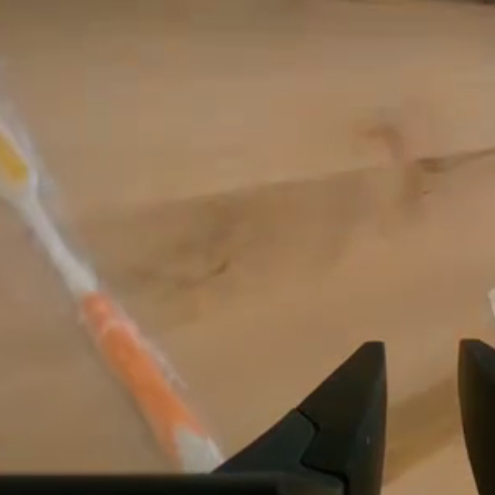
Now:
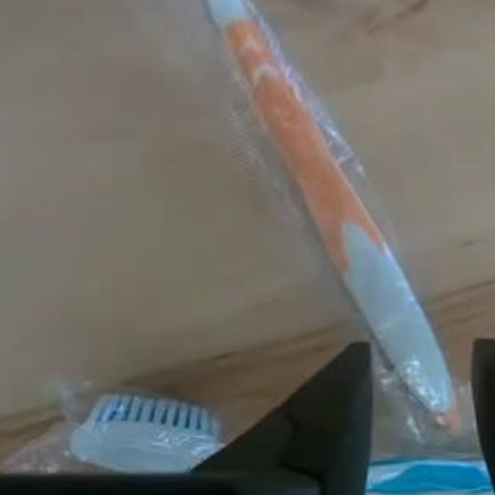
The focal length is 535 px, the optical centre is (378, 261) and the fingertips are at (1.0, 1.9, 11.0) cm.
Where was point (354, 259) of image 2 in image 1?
[185, 453]
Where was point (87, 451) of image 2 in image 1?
out of view
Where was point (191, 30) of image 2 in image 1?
[55, 303]
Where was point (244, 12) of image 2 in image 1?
[95, 287]
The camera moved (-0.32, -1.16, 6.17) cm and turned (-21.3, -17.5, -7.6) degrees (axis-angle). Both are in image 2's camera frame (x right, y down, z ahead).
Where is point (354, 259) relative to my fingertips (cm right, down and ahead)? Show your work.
Match in image 1: (185, 453)
Lens distortion: small
Corrected for the turn = (185, 453) rotated by (21.3, 17.5, 7.6) degrees = (354, 227)
Parallax in y = 227 − 259 = -32 px
Pixels from centre = 227 − 261 = -34 px
Depth = (focal length × move down − pixels from centre × move ahead) ÷ parallax = (535 × (-1.16) − (-34) × 6.17) ÷ (-32) = (-620.6 − (-209.78)) ÷ (-32) = -410.82 ÷ (-32) = 12.8 cm
Right of the camera = (x − centre x) × depth ÷ focal length = (354 − 378) × 12.8 ÷ 535 = -0.6 cm
Down from the camera = (y − centre y) × depth ÷ focal length = (259 − 261) × 12.8 ÷ 535 = 0.0 cm
From the fingertips = (right, down, depth) − fingertips = (-0.6, 0.0, 12.8) − (1.0, 1.9, 11.0) = (-1.6, -1.9, 1.8) cm
Would the fingertips close on that exact spot? no
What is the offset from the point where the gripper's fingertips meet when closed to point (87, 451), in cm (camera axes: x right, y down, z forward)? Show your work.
Match in image 1: out of view, so can't triangulate
Depth by eye ≈ 11.7 cm
Right of the camera = (x − centre x) × depth ÷ focal length = (87 − 378) × 11.7 ÷ 535 = -6.4 cm
Down from the camera = (y − centre y) × depth ÷ focal length = (451 − 261) × 11.7 ÷ 535 = 4.2 cm
From the fingertips = (right, down, depth) − fingertips = (-6.4, 4.2, 11.7) − (1.0, 1.9, 11.0) = (-7.4, 2.3, 0.7) cm
Would the fingertips close on that exact spot? no
